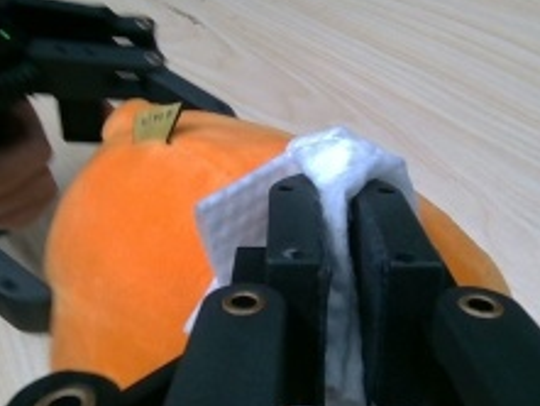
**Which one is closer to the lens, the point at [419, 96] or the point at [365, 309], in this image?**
point at [365, 309]

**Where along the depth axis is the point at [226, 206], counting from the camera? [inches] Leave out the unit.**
3.9

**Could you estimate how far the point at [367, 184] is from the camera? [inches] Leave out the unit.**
3.8

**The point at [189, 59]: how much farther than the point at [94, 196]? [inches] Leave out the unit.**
9.5

